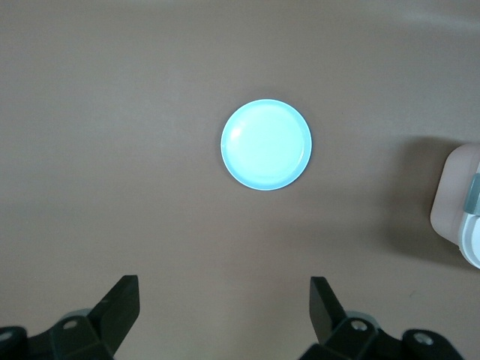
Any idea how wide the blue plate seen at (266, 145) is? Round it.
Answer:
19 cm
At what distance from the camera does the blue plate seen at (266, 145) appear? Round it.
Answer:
61 cm
